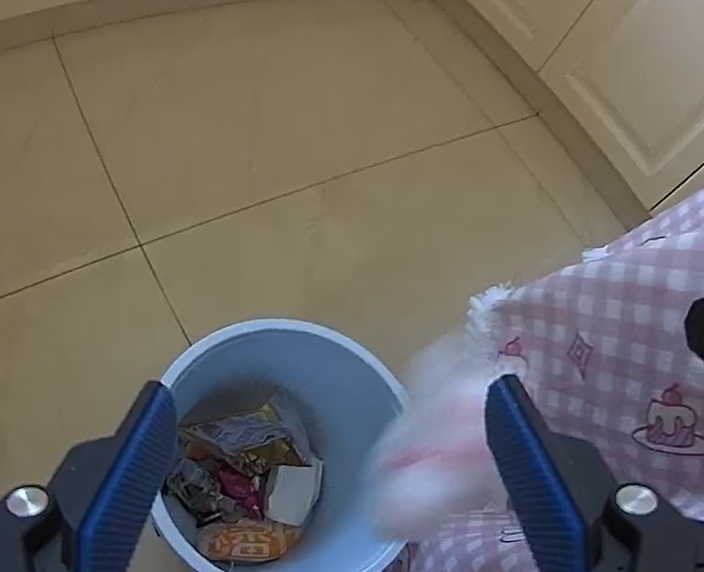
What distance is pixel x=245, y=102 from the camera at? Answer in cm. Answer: roughly 96.1 cm
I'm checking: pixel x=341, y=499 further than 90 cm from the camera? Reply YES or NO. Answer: NO
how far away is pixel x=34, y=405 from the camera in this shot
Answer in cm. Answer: roughly 62.3 cm
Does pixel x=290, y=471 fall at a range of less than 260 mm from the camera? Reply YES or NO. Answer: NO
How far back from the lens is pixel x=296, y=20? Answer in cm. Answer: roughly 111.4 cm
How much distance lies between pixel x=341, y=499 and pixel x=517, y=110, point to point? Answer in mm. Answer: roughly 995 mm
